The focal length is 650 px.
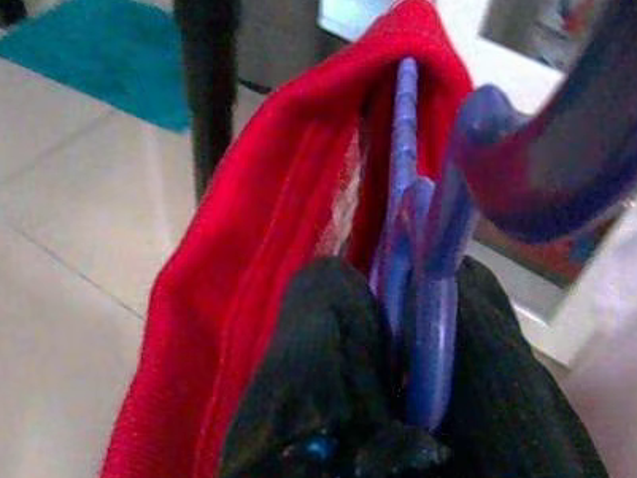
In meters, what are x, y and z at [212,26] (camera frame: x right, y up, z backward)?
(-0.048, 0.096, -0.285)

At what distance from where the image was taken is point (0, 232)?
1.04 meters

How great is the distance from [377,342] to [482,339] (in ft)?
0.04

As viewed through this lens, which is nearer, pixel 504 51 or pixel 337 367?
pixel 337 367

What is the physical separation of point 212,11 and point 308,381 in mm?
252

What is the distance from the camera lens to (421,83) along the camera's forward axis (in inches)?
5.71

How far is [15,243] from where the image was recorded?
3.377ft

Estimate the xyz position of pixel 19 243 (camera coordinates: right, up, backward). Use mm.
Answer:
(-479, -7, -1030)

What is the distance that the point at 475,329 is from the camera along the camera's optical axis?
0.223 feet

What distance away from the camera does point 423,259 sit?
6.7cm

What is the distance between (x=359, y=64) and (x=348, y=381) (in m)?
0.10

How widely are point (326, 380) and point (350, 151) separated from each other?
3.60 inches

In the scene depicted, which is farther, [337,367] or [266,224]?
[266,224]

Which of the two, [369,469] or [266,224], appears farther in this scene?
[266,224]

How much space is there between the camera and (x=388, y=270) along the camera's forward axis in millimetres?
80

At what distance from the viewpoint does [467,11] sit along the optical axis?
68.3 cm

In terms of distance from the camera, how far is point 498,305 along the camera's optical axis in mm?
73

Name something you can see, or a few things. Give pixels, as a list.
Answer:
- purple hanger (416,262)
